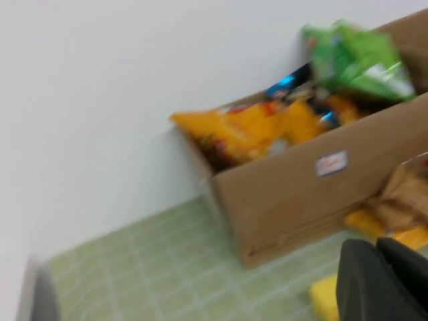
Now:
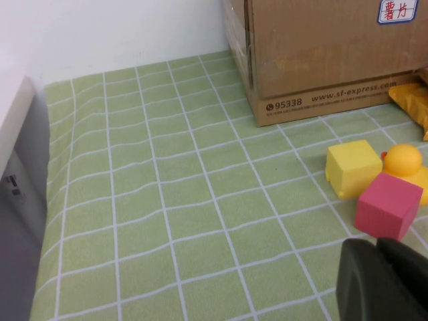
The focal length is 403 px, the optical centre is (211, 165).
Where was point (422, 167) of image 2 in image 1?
hidden
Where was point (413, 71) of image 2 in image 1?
[361, 201]
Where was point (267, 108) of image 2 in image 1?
[250, 255]
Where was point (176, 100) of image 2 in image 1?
[169, 255]
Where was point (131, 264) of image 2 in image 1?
out of view
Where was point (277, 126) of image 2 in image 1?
[263, 266]
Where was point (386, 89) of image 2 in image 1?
[343, 219]
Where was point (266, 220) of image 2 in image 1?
out of view
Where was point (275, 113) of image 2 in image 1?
[258, 257]
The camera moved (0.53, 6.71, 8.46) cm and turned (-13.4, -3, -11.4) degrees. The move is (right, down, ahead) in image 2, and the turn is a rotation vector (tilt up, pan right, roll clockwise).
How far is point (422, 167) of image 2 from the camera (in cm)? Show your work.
Same point in image 1: hidden, so can't triangulate
Estimated depth ≈ 35.5 cm
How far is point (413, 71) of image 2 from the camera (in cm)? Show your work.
Same point in image 1: (361, 201)
Lens distortion: small
With the camera's turn undone = (361, 201) rotated by (13.4, 3, 11.4) degrees = (384, 138)
Disparity in y = 138 - 71 = 67 px
Pixels from centre = 138 - 165 = -27 px
Depth = (focal length × move down - pixels from centre × move ahead) / disparity = (403 × 6.71 - (-27) × 8.46) / 67 = (2704.13 - (-228.42)) / 67 = 2932.55 / 67 = 43.8 cm
